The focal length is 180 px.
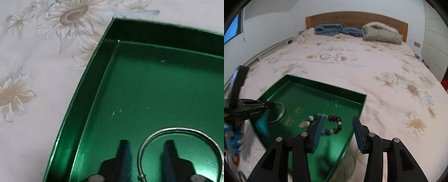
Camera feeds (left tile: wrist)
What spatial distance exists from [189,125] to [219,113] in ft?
0.106

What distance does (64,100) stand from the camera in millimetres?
171

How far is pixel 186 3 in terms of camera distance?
0.243 m

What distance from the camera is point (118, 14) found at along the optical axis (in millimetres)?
241

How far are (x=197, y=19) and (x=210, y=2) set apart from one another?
67 millimetres

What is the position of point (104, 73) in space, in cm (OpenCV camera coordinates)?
(-0.8, -1.7, 18.2)

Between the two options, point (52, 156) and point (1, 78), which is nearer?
point (52, 156)

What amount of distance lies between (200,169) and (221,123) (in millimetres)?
47

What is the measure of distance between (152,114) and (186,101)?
0.114ft

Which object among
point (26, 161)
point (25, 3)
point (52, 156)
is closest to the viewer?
point (52, 156)

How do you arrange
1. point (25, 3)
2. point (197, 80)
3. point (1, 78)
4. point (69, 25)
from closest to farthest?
point (197, 80) → point (1, 78) → point (69, 25) → point (25, 3)

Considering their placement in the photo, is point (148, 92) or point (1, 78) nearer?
point (148, 92)

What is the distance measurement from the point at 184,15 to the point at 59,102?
0.652 feet

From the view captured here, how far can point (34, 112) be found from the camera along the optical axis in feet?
0.554

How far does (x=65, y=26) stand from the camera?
0.793ft

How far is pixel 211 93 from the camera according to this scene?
154mm

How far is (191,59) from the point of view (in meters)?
0.180

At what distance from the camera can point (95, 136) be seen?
149 millimetres

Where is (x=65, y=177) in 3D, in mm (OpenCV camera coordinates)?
(-38, 65, 125)

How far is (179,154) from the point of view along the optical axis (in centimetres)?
12.8

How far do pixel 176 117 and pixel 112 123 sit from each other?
5.5cm

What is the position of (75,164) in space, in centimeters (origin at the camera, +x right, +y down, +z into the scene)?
(-3.2, 5.8, 13.7)

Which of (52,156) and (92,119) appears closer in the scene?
(52,156)
